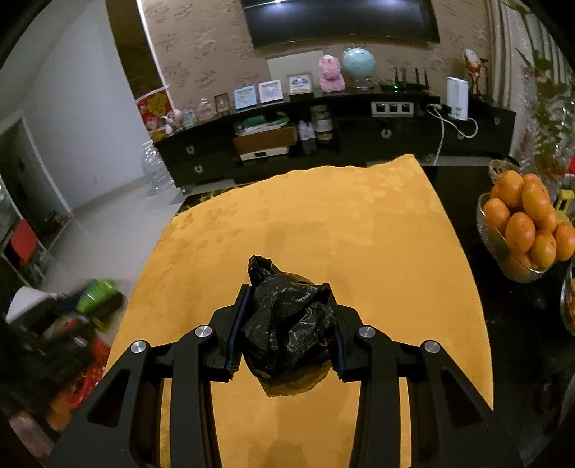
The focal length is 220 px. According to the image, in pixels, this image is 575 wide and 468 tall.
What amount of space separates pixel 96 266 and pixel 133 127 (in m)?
1.236

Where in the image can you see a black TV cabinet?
[323,144]

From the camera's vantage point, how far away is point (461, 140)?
2.842 feet

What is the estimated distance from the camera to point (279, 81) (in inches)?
37.95

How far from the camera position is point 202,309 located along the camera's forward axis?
0.285 meters

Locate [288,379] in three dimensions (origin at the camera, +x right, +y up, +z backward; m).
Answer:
(0.001, -0.063, -0.083)

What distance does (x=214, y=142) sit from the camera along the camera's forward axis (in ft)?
3.764

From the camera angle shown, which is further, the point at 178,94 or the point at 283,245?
the point at 178,94

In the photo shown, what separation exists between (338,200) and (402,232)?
5.21 inches

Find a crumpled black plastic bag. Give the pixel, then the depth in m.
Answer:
(283, 331), 0.087 m

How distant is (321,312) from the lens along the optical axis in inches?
3.64

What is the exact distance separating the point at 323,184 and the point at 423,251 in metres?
0.240

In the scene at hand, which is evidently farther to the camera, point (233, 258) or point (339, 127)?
point (339, 127)

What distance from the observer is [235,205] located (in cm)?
44.7

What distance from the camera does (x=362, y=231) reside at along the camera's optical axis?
324 mm

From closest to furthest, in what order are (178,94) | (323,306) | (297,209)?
(323,306)
(297,209)
(178,94)

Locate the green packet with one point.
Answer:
(95, 292)

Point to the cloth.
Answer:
(323,223)

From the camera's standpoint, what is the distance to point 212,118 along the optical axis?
1070 millimetres

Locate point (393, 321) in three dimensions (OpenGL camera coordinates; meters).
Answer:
(0.122, -0.096, -0.216)

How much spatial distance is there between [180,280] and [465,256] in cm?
43.9
